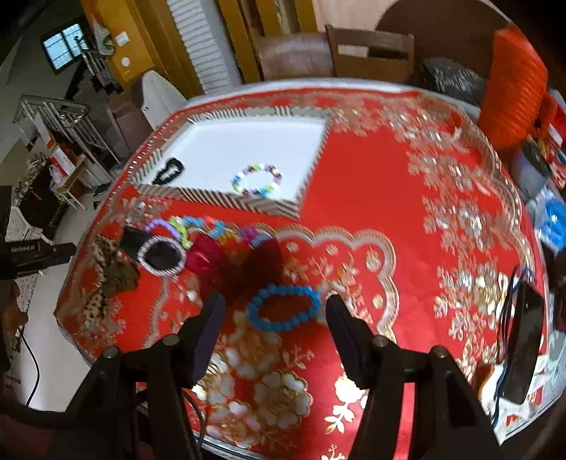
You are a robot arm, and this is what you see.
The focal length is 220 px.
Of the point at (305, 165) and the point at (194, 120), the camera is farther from the point at (194, 120).
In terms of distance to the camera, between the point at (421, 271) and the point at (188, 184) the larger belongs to the point at (188, 184).
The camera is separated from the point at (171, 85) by 30.7 inches.
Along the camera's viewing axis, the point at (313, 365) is 7.0 inches out.
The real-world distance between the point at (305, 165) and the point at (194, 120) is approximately 12.8 inches.
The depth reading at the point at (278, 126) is 14.9 inches.
